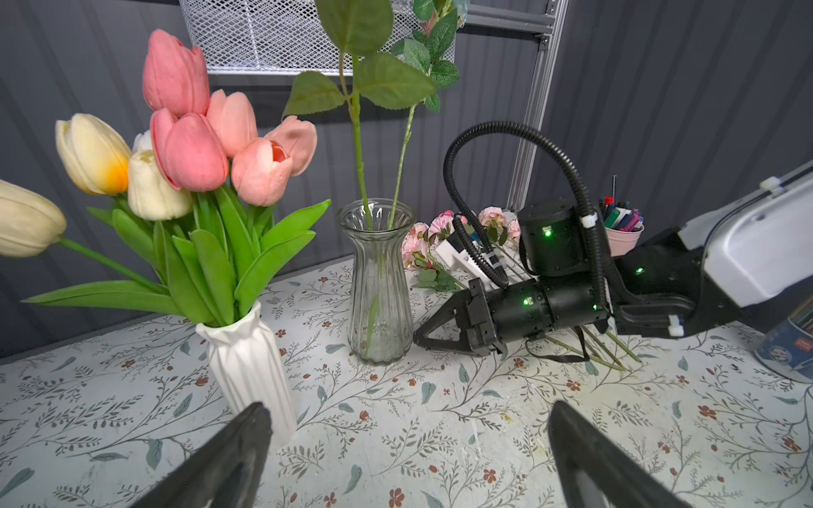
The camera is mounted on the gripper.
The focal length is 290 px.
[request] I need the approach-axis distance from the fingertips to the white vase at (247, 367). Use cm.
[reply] 12.4
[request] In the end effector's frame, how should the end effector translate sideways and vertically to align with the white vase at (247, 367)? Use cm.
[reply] 14.5 left and 11.5 down
